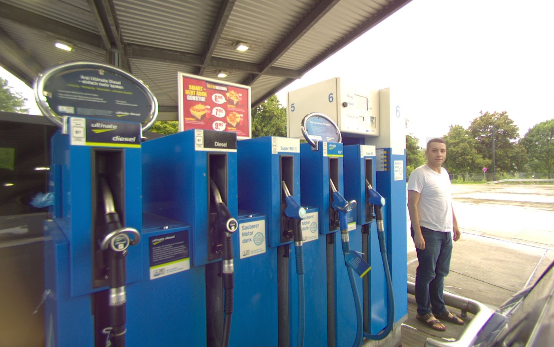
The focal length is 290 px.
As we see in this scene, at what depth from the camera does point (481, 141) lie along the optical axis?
4990cm

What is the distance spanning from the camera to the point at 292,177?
1.99 meters

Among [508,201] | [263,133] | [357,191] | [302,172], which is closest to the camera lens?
[263,133]

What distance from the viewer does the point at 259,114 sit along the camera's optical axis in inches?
64.9

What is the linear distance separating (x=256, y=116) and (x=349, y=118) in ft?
1.90

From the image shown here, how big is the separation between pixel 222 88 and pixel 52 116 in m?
1.43

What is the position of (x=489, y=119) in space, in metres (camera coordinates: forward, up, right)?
(49.95, 8.46, 37.71)

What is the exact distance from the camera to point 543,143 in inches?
1882

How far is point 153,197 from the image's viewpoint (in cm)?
231

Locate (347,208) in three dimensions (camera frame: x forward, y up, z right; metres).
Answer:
(11.56, -1.50, 2.98)

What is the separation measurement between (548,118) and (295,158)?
68.9 metres

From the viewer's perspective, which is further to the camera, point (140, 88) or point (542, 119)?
point (542, 119)

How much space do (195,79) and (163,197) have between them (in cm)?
119

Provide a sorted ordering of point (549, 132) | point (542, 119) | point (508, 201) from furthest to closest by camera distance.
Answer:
1. point (542, 119)
2. point (549, 132)
3. point (508, 201)

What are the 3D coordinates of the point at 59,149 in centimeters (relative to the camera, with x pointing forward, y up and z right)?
(182, 13, -136)

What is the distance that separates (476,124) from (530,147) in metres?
10.6

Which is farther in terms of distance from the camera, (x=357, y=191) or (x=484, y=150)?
(x=484, y=150)

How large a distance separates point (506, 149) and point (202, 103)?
60.6 metres

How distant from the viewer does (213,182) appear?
5.99 feet

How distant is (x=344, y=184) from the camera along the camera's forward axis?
2884cm

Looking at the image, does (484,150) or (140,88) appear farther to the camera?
(484,150)

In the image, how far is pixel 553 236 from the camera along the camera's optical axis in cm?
659

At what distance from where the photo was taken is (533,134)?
166ft
